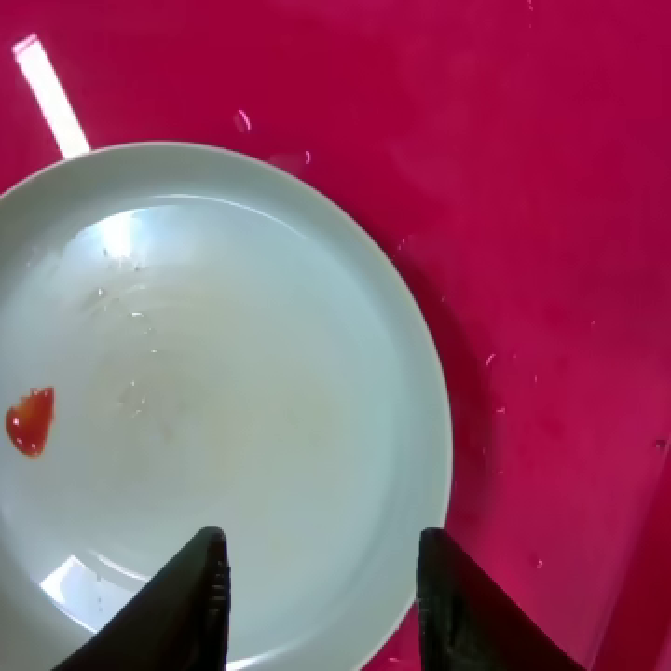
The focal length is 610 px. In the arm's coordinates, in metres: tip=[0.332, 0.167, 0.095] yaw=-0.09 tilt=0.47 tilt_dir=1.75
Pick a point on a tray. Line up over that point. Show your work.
Tray: pixel (586, 151)
Where the gripper would land: (365, 449)
Gap right in the image ≈ 0.068 m
Gap up in the image ≈ 0.093 m
Image right, in the arm's axes = (cos(yaw), sin(yaw)) = (cos(-0.09), sin(-0.09)) = (0.996, -0.090)
Image up, in the arm's axes = (-sin(yaw), cos(yaw)) = (0.090, 0.996)
Move = gap right × image right + gap up × image up = 0.068 × (0.996, -0.090) + 0.093 × (0.090, 0.996) = (0.076, 0.087) m
Target = tip + move = (0.332, 0.167) + (0.076, 0.087) = (0.408, 0.254) m
Length of the move = √(0.076² + 0.087²) = 0.116 m
Lined up before moving (within 0.02 m)? 0.116 ≥ 0.02, so no
